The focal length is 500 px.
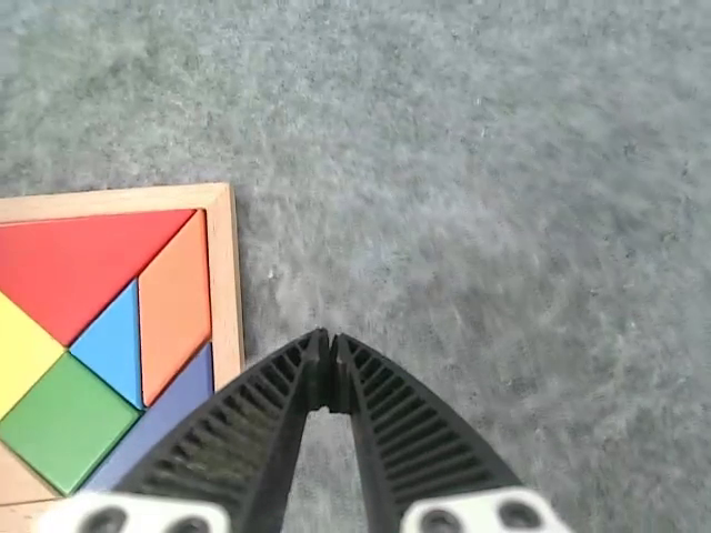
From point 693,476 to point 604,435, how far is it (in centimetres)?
3.7

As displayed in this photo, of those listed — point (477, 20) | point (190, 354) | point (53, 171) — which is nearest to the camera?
point (190, 354)

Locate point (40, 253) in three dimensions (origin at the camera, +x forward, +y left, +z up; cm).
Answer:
(18.8, 12.2, 0.5)

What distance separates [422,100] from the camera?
0.22 m

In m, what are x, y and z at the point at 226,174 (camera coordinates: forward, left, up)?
(0.209, 0.058, 0.038)

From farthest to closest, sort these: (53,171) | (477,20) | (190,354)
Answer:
(477,20) > (53,171) > (190,354)

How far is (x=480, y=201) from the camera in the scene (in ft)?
0.69

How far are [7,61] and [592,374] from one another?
278 mm

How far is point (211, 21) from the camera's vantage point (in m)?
0.22

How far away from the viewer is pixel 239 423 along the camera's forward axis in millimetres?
96

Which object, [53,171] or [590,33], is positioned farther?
[590,33]

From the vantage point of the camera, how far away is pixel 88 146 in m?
0.21

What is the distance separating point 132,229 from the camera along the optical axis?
0.631 ft

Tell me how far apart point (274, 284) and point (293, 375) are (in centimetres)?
8.6

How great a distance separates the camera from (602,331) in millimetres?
201

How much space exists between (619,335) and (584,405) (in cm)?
3.2

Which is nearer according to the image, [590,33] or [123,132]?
[123,132]

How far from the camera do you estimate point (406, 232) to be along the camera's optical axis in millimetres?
206

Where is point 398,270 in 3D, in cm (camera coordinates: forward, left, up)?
(20.2, -1.3, -0.1)

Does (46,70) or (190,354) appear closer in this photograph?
(190,354)

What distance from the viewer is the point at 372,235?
20.5 centimetres

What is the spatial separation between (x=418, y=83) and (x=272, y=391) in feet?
0.54

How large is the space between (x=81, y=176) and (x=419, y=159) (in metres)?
0.14
